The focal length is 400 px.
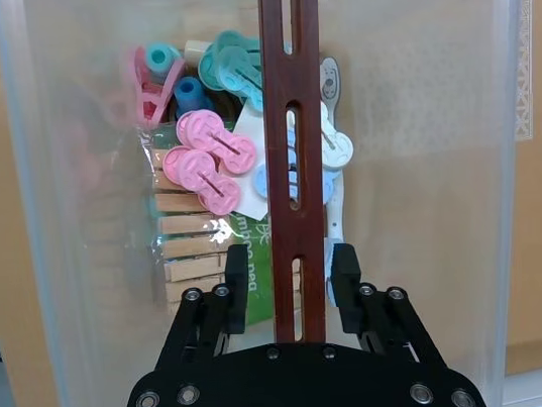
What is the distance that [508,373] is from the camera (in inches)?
14.74

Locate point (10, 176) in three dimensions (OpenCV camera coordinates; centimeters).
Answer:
(-19.2, -2.0, 28.6)

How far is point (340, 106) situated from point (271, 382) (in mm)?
247

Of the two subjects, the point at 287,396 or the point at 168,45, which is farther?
the point at 168,45

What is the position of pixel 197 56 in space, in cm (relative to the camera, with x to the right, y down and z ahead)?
(-5.1, -10.1, 27.3)

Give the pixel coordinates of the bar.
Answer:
(288,127)

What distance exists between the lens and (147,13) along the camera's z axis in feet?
0.931

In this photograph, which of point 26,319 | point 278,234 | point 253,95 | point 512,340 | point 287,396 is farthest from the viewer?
point 512,340

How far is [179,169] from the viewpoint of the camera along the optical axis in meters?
0.246

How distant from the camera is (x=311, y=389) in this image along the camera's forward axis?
109 millimetres

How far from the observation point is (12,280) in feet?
0.967

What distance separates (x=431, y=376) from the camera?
0.367 feet

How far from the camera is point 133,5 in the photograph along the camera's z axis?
0.912 feet

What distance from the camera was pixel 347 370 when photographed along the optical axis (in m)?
0.114

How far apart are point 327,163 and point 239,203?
6.5cm

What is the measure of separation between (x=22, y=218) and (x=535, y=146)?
0.422 metres

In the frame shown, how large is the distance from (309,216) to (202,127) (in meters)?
0.122

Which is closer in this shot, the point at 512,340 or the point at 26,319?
the point at 26,319
